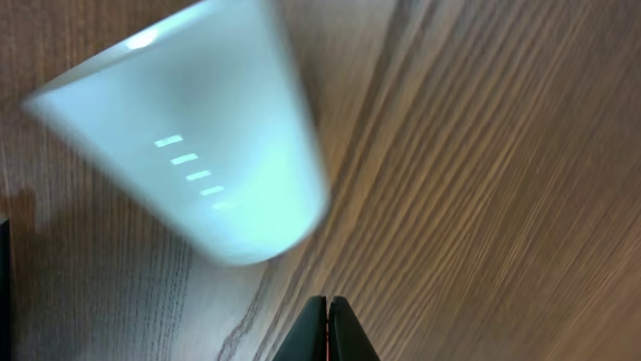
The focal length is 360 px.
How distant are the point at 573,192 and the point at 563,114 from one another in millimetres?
54

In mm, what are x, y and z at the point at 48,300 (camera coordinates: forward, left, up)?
(192, 143, -63)

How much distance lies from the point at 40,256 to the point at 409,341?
22.2 centimetres

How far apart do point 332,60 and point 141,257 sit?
0.454ft

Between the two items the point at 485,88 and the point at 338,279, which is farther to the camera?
the point at 338,279

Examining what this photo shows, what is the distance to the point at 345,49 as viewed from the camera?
16.2cm

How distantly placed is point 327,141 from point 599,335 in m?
0.280

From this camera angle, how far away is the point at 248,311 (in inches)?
8.44

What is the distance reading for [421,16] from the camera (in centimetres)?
16.1

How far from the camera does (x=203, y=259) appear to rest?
19.6 centimetres

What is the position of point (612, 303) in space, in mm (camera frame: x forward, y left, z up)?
(264, -222, -93)

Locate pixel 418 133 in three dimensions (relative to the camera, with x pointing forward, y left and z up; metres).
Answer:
(0.184, -0.050, 0.024)

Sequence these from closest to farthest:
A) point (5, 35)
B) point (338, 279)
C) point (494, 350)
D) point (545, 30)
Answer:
point (5, 35) → point (545, 30) → point (338, 279) → point (494, 350)

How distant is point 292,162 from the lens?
177mm

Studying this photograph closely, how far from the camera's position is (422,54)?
16.8 centimetres

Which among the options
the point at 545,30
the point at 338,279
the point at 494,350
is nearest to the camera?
the point at 545,30

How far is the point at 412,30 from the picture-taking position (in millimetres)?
163

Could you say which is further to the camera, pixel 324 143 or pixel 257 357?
pixel 257 357

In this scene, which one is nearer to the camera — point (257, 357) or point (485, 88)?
point (485, 88)

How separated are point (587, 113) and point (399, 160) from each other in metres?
0.110

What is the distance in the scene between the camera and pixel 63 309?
19.5 centimetres

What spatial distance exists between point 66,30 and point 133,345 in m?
0.170

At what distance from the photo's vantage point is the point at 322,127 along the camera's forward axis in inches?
6.91
